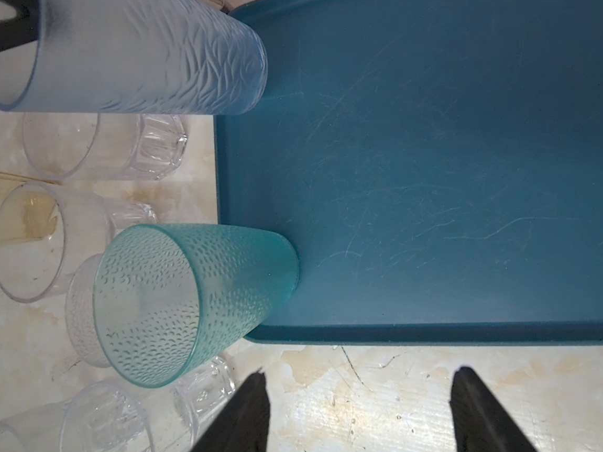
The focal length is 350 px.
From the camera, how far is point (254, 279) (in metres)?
0.236

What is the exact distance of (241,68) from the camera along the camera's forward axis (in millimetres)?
274

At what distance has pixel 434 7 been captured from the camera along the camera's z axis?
24.6cm

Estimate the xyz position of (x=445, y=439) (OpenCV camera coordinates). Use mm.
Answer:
(102, 139, 247)

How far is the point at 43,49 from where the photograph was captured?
0.176 metres

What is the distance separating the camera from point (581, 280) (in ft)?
0.666

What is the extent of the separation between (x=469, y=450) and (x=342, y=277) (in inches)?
7.66

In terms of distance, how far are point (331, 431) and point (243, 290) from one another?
0.460 feet

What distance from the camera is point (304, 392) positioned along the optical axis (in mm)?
298

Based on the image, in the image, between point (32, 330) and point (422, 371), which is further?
point (32, 330)

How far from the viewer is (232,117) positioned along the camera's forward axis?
32.8cm

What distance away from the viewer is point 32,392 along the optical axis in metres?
0.442

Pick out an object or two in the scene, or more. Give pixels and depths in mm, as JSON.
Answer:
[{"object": "dark blue tray", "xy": [578, 133], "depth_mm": 202}]

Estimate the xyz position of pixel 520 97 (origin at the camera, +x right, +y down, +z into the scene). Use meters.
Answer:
(0.153, -0.084, 0.218)

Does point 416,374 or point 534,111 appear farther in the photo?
point 416,374

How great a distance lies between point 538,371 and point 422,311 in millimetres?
82

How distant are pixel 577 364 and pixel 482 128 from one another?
158mm
